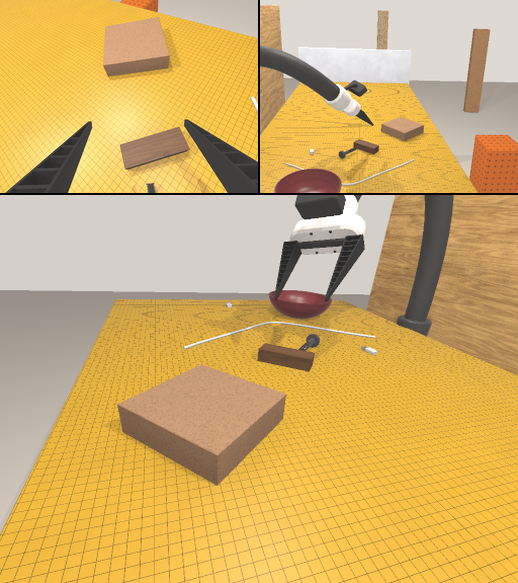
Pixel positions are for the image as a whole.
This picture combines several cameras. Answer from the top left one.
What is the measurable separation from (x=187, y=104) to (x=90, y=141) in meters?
0.190

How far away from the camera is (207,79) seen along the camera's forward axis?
275 millimetres

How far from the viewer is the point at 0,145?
0.270 m

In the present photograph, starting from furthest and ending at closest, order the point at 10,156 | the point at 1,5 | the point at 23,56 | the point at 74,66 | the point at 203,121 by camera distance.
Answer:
1. the point at 1,5
2. the point at 23,56
3. the point at 74,66
4. the point at 10,156
5. the point at 203,121

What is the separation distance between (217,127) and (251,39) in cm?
23.6

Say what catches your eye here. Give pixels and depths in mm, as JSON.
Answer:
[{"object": "block", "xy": [153, 148], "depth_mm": 203}, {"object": "box", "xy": [135, 47], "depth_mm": 296}]

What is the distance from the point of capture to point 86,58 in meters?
0.360

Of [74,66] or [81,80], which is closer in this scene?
[81,80]

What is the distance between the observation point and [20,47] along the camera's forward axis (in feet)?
1.415

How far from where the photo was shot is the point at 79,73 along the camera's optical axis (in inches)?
13.28

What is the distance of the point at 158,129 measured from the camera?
0.239 metres

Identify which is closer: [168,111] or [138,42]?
[168,111]

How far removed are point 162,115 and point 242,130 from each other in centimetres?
12.4

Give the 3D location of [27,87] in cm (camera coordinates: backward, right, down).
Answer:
(-34.0, -25.0, -2.3)

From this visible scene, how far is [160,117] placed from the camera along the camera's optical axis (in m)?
0.250

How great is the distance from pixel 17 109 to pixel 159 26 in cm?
36.9

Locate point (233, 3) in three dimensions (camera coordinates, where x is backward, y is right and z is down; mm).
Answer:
(-1644, 1243, -1109)

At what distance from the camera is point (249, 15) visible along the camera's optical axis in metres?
1.498
